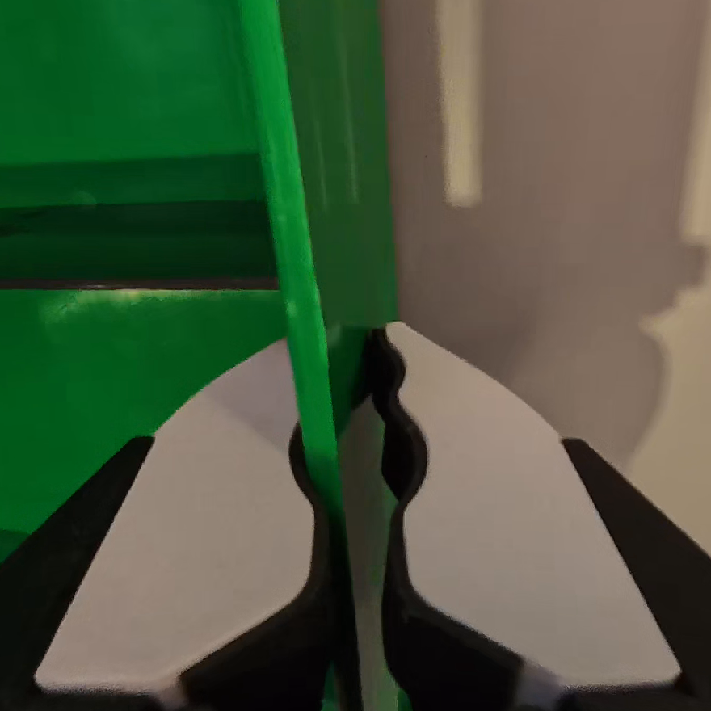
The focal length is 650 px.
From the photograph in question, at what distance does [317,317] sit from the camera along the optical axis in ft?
0.30

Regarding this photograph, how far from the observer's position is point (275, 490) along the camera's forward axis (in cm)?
8.7

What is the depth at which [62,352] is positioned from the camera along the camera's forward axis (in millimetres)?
211

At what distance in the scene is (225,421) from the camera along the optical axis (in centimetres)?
10.0

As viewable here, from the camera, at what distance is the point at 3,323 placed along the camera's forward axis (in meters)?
0.21

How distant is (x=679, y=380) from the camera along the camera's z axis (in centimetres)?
17.1

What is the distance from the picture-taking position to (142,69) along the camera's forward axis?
169 mm
